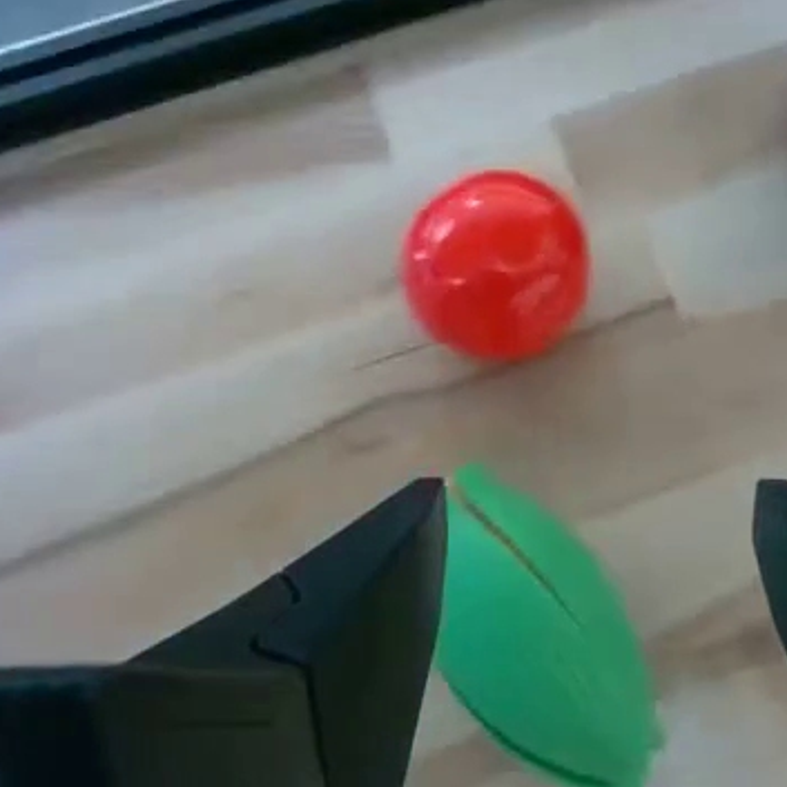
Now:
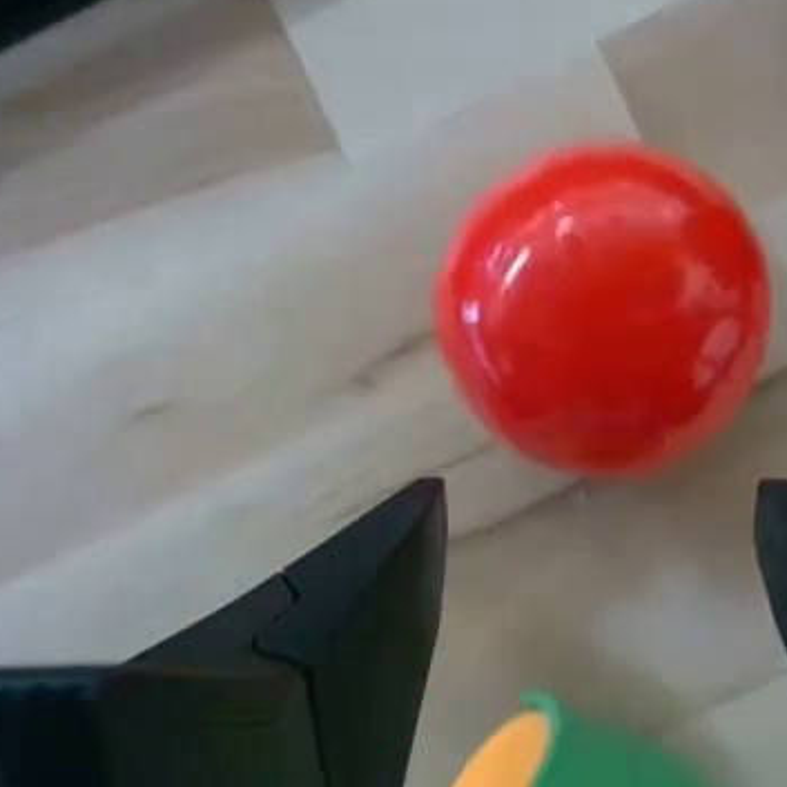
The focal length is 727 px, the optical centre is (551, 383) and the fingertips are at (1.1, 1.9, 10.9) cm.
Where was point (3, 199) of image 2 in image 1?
[180, 166]
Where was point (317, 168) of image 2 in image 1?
[373, 167]
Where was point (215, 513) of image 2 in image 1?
[273, 361]
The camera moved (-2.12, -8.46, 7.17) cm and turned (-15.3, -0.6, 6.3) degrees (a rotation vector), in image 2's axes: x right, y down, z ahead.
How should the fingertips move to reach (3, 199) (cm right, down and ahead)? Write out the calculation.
In image 1: (180, 166)
Lens distortion: small
With the camera's turn undone = (180, 166) rotated by (15.3, 0.6, -6.3) degrees = (111, -18)
Parallax in y = -18 − 199 = -217 px
Pixels from centre = -18 − 383 = -401 px
Depth = (focal length × move down − pixels from centre × move ahead) ÷ parallax = (727 × (-8.46) − (-401) × 7.17) ÷ (-217) = (-6150.42 − (-2875.17)) ÷ (-217) = -3275.25 ÷ (-217) = 15.1 cm
Right of the camera ≈ -11.6 cm
Down from the camera ≈ -3.9 cm
Offset = (right, down, depth) − fingertips = (-11.6, -3.9, 15.1) − (1.1, 1.9, 10.9) = (-12.7, -5.8, 4.2) cm
Between the fingers? no
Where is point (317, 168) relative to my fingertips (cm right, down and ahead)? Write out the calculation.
In image 1: (373, 167)
Lens distortion: small
With the camera's turn undone = (373, 167) rotated by (15.3, 0.6, -6.3) degrees = (323, -43)
Parallax in y = -43 − 168 = -211 px
Pixels from centre = -43 − 383 = -426 px
Depth = (focal length × move down − pixels from centre × move ahead) ÷ parallax = (727 × (-8.46) − (-426) × 7.17) ÷ (-211) = (-6150.42 − (-3054.42)) ÷ (-211) = -3096 ÷ (-211) = 14.7 cm
Right of the camera = (x − centre x) × depth ÷ focal length = (317 − 551) × 14.7 ÷ 727 = -4.7 cm
Down from the camera = (y − centre y) × depth ÷ focal length = (168 − 383) × 14.7 ÷ 727 = -4.3 cm
Offset = (right, down, depth) − fingertips = (-4.7, -4.3, 14.7) − (1.1, 1.9, 10.9) = (-5.8, -6.2, 3.8) cm
Between the fingers? no
